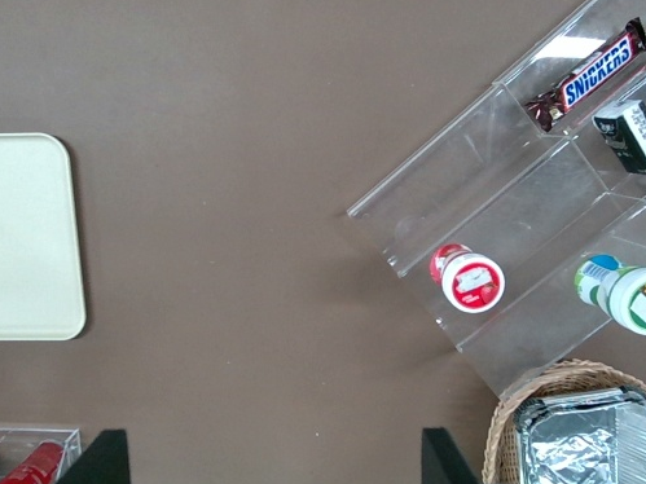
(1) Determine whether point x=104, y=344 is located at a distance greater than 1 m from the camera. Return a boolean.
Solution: false
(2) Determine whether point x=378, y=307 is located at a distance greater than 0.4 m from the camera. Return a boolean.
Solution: true
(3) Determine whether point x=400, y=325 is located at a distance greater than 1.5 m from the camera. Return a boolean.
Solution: false
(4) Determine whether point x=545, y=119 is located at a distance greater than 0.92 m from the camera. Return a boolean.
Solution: false
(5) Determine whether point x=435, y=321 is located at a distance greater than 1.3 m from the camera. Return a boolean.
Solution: false
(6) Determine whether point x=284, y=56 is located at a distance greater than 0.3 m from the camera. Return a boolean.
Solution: true
